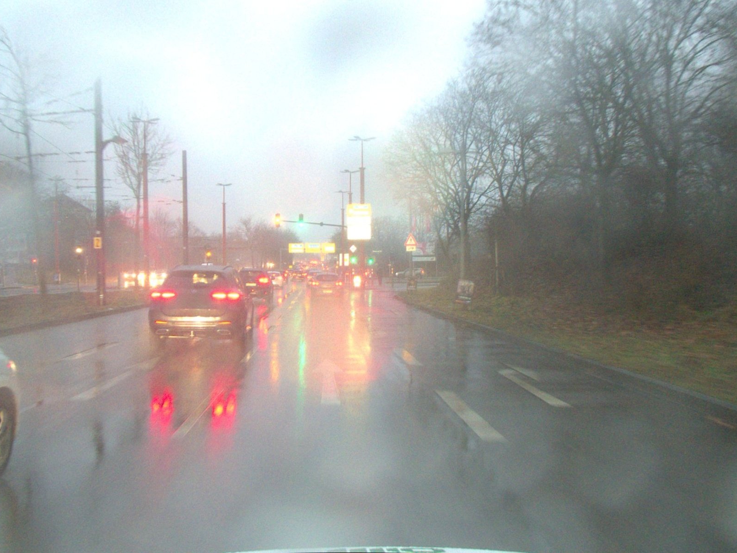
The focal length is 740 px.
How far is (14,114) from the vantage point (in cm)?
2091

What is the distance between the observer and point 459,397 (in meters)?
9.68

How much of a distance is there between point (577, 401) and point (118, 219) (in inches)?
895

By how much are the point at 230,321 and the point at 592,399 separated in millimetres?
6694

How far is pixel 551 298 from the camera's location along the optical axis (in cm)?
2753

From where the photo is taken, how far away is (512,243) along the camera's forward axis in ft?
129

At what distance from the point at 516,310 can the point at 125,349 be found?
16.5 metres

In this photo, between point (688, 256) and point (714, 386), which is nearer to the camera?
point (714, 386)

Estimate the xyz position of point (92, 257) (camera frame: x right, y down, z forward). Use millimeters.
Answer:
(-10494, -671, 27990)

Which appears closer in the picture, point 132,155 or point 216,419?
point 216,419

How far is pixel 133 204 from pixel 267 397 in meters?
17.2

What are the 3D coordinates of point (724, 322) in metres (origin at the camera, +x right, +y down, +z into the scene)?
(7.29, 0.91, 15.48)

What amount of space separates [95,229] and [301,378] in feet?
126

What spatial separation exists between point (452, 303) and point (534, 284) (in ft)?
12.0

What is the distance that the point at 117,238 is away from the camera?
92.7 ft

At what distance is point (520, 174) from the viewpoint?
1100 inches

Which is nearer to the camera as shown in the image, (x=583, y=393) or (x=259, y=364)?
(x=583, y=393)

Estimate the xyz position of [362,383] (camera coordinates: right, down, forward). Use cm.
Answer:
(-50, 890, 6514)

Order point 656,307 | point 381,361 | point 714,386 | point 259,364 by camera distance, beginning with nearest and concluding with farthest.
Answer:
point 714,386, point 259,364, point 656,307, point 381,361

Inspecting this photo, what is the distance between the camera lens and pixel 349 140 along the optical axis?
6459cm

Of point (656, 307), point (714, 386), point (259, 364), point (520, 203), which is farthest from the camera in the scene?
point (520, 203)

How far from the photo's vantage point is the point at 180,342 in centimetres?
1354

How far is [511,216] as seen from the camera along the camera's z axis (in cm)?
4273
